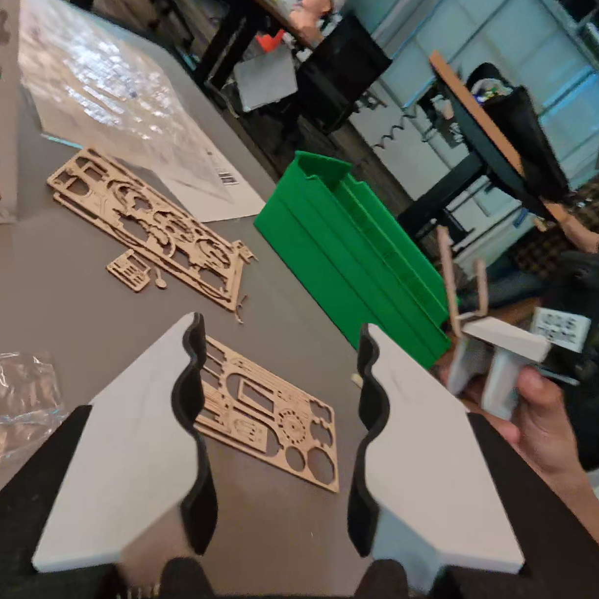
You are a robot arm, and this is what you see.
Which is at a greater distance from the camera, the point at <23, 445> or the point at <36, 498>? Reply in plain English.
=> The point at <23, 445>, by depth.
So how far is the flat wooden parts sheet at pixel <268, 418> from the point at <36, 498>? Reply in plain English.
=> I get 25.6 cm.
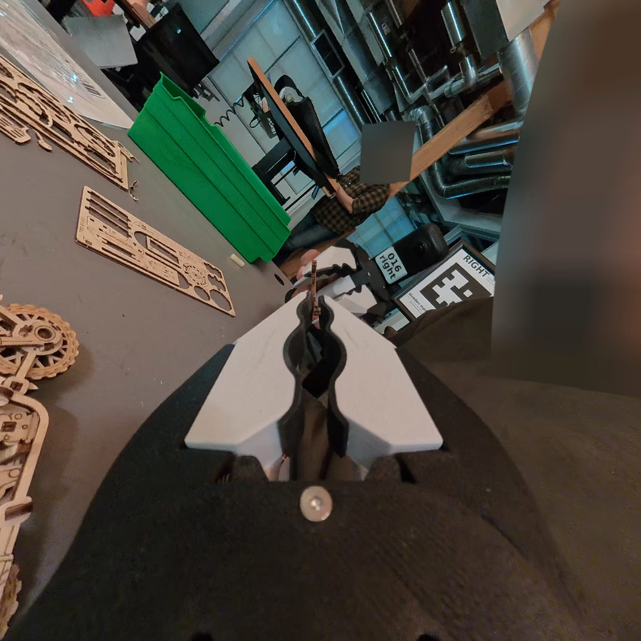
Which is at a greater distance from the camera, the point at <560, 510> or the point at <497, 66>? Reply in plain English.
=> The point at <497, 66>, by depth.
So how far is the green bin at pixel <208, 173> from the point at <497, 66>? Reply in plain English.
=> I get 304.6 cm.
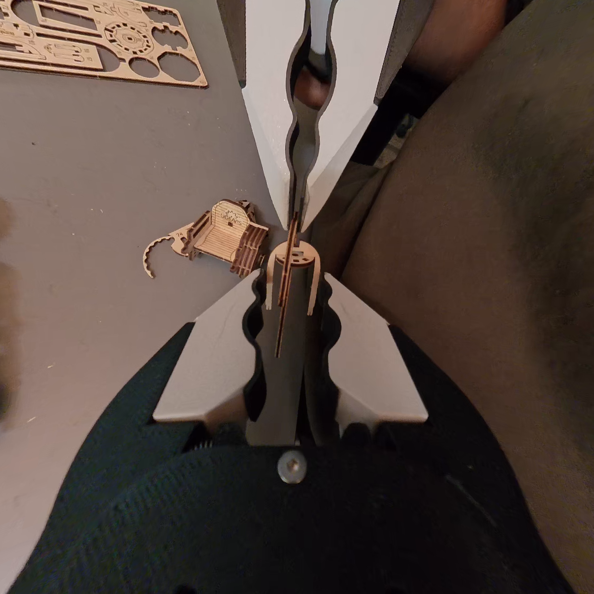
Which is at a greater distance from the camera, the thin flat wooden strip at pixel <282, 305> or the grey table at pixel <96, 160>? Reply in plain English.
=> The grey table, by depth.
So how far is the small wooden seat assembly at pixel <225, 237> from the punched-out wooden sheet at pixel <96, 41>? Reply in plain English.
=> I get 19.4 cm.
